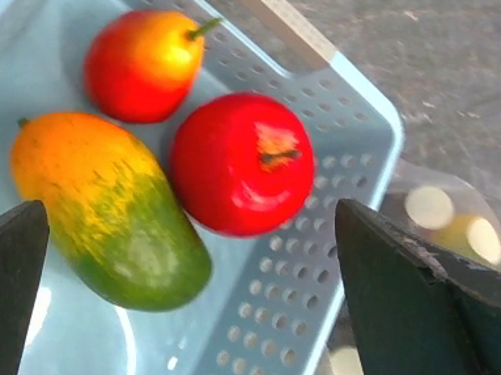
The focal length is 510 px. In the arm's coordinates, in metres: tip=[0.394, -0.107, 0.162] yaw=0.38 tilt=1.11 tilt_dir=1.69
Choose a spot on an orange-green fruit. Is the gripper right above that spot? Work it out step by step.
Orange-green fruit: pixel (119, 226)
Going straight down, the gripper lands at: (98, 218)
Gap right in the image ≈ 0.009 m
Gap up in the image ≈ -0.004 m
Image right, in the arm's axes = (cos(yaw), sin(yaw)) = (cos(0.38), sin(0.38)) = (0.929, 0.371)
Image up, in the arm's axes = (-sin(yaw), cos(yaw)) = (-0.371, 0.929)
Move = gap right × image right + gap up × image up = 0.009 × (0.929, 0.371) + (-0.004) × (-0.371, 0.929) = (0.010, 0.000) m
Goal = tip + move = (0.394, -0.107) + (0.010, 0.000) = (0.404, -0.107) m
Length of the move = √(0.010² + 0.000²) = 0.010 m
Lined up (within 0.02 m)? 0.010 < 0.02, so yes
